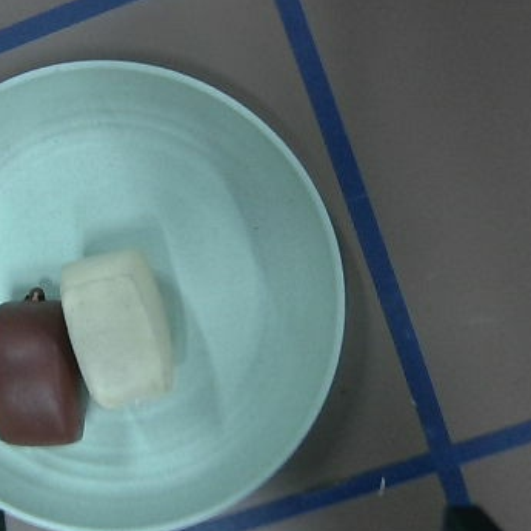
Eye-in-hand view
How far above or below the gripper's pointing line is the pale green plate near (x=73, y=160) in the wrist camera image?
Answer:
In the tool frame, the up-or-down offset from the tool line to the pale green plate is 0.089 metres up.
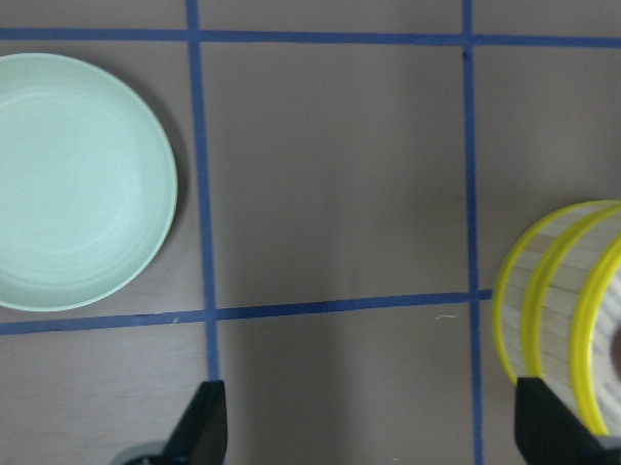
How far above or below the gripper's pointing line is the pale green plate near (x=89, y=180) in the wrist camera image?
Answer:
In the tool frame, the up-or-down offset from the tool line to the pale green plate is 0.066 metres up.
